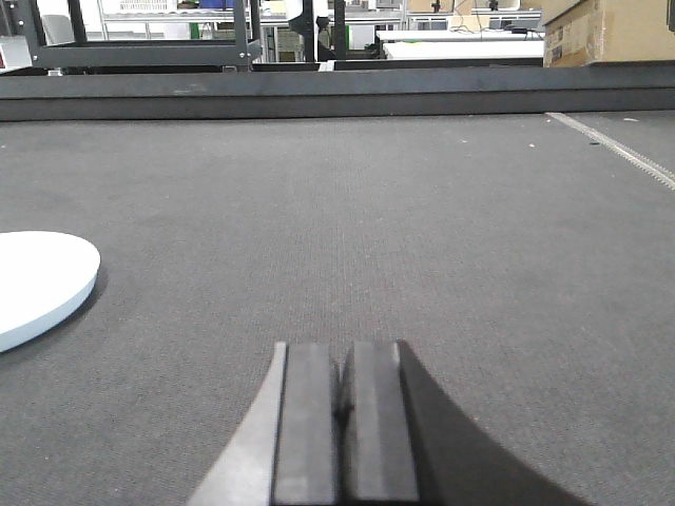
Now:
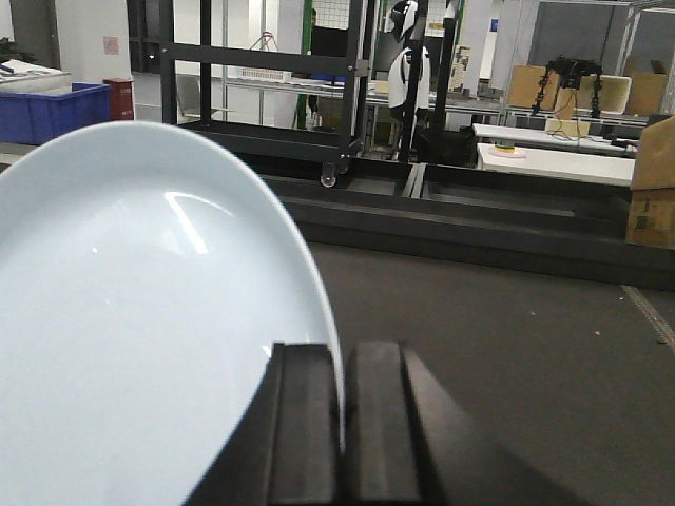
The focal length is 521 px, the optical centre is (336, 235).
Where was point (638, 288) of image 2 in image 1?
[562, 112]
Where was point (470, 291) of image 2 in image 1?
[397, 135]
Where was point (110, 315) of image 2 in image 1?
out of view
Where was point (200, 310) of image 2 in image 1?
out of view
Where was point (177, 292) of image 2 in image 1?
out of view
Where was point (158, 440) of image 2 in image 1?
out of view
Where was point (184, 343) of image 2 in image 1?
out of view
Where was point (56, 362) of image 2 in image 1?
out of view
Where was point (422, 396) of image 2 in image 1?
on the gripper
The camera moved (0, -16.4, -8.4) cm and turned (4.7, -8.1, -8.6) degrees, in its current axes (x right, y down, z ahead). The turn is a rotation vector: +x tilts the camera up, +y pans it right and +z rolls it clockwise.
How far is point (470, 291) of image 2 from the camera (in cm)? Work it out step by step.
Same point in image 1: (397, 135)
Lens distortion: small
With the camera's turn undone = (397, 135) rotated by (-4.7, 8.1, 8.6) degrees = (484, 192)
Shift in y = 192 - 291 = -99 px
Pixels from centre = 192 - 235 = -43 px
Depth = (focal length * move down - pixels from centre * move ahead) / shift = (521 * (-16.4) - (-43) * (-8.4)) / (-99) = (-8544.4 - 361.2) / (-99) = -8905.6 / (-99) = 90.0 cm
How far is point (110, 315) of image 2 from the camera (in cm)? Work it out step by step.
Same point in image 1: out of view, so can't triangulate
Depth ~ 16.9 cm
